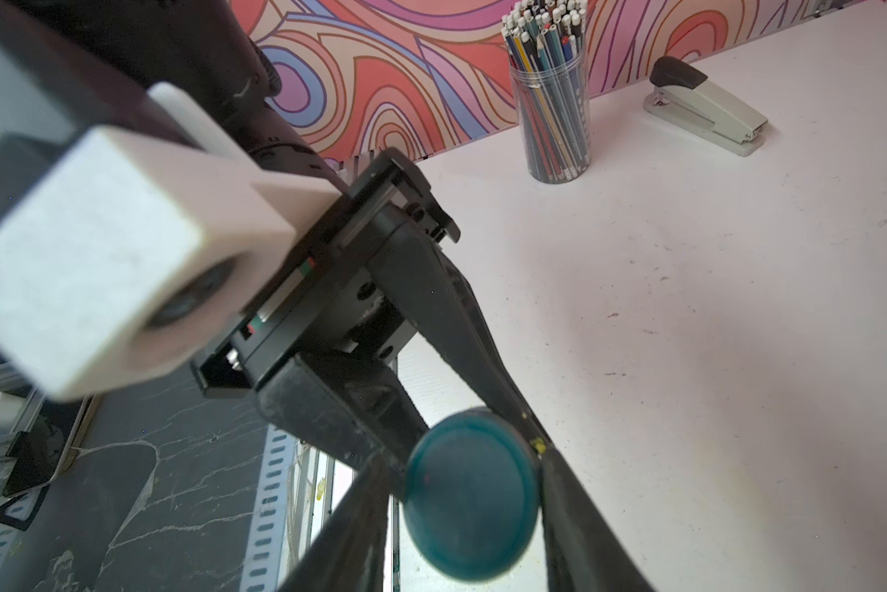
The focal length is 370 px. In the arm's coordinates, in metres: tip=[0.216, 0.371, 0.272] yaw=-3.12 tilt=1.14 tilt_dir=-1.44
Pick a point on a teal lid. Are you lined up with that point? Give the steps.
Teal lid: at (471, 496)
Spot straight below the gripper: (468, 471)
Error right in the image ≈ 0.002 m
Error up in the image ≈ -0.006 m
Image right, in the arm's axes = (cos(yaw), sin(yaw)) = (cos(-3.12), sin(-3.12)) = (-1.000, -0.022)
Image up, in the arm's axes = (-sin(yaw), cos(yaw)) = (0.022, -1.000)
Move = error right × image right + error up × image up = 0.002 × (-1.000, -0.022) + (-0.006) × (0.022, -1.000) = (-0.002, 0.006) m
New position = tip + move = (0.216, 0.371) + (-0.002, 0.006) = (0.214, 0.377) m
Length of the move = √((-0.002)² + 0.006²) = 0.006 m
Lined up (within 0.02 m)? 0.006 < 0.02, so yes
